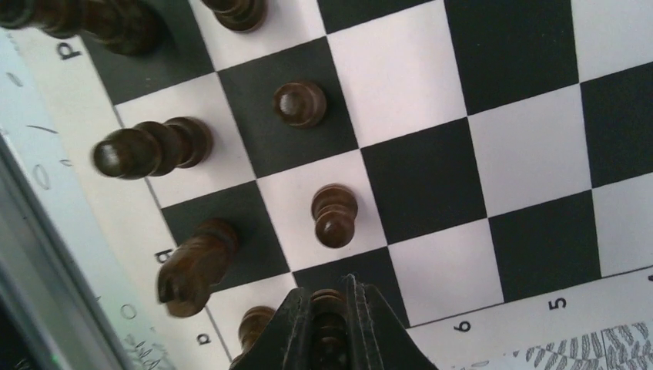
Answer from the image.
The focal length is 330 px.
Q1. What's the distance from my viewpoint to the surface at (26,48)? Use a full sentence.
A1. The z-distance from the camera to the surface at (26,48) is 10.5 cm.

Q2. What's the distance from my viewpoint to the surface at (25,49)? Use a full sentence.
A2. The z-distance from the camera to the surface at (25,49) is 10.5 cm.

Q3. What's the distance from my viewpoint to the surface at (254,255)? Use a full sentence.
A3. The z-distance from the camera to the surface at (254,255) is 12.3 cm.

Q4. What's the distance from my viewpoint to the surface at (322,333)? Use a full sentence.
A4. The z-distance from the camera to the surface at (322,333) is 6.6 cm.

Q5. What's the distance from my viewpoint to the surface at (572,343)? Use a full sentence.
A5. The z-distance from the camera to the surface at (572,343) is 13.2 cm.

